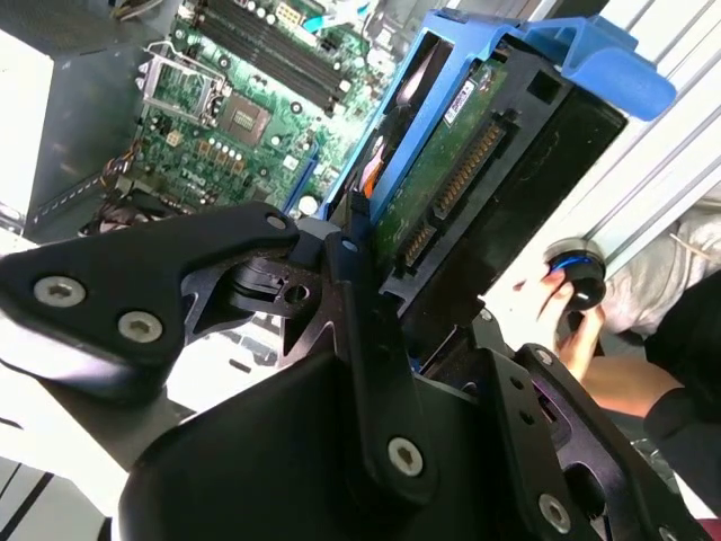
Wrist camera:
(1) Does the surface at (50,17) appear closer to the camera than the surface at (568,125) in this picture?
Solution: No.
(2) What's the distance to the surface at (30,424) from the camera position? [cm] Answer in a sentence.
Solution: Its depth is about 6.8 centimetres.
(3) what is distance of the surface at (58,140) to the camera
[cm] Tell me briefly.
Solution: About 32.8 centimetres.
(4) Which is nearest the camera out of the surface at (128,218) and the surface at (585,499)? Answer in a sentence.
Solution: It looks like the surface at (585,499) is nearer.
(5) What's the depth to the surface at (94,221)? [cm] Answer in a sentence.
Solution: The camera is 36.5 centimetres from the surface at (94,221).
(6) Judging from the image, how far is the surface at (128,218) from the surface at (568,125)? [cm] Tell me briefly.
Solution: Straight line: 39.5 centimetres.
